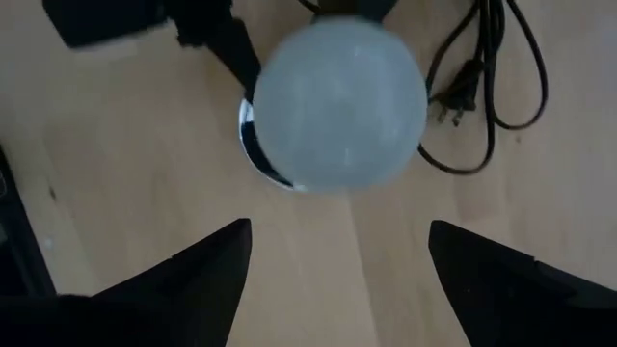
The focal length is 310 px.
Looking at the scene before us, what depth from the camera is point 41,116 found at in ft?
0.755

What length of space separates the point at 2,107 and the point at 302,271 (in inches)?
10.15

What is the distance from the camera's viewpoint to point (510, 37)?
237 millimetres

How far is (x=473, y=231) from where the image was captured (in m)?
0.267

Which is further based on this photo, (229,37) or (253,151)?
(253,151)

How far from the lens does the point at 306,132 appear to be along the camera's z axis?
0.117 m

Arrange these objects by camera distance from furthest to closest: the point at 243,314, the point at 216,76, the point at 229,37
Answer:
the point at 243,314, the point at 216,76, the point at 229,37

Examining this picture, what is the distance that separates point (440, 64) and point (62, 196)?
0.310m

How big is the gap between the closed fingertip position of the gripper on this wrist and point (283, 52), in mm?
67

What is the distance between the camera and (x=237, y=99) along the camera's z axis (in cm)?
23.6

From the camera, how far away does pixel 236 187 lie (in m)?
0.249

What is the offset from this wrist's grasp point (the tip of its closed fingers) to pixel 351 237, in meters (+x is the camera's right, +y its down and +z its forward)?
(0.023, 0.034, 0.154)

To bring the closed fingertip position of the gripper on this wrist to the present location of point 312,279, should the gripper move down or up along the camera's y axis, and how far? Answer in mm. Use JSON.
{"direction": "down", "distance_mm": 70}

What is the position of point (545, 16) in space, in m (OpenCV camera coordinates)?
(0.178, -0.120, 0.236)

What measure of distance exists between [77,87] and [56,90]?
15 millimetres

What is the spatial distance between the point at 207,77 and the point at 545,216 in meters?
0.301

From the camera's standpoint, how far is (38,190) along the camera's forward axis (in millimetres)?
240

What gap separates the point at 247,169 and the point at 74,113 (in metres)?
0.133

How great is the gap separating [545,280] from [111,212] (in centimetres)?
27.6

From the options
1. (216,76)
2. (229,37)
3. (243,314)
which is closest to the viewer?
(229,37)

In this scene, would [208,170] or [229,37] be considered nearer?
[229,37]

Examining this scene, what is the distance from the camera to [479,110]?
247mm

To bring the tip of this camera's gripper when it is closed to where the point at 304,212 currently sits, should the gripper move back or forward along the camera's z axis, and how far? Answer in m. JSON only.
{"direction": "forward", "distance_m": 0.147}

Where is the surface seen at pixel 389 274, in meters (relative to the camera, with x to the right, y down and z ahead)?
(0.068, 0.086, 0.271)

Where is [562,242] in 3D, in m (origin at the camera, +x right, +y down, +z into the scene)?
(0.221, 0.059, 0.273)

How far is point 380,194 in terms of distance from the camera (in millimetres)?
256

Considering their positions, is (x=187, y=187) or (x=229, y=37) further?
(x=187, y=187)
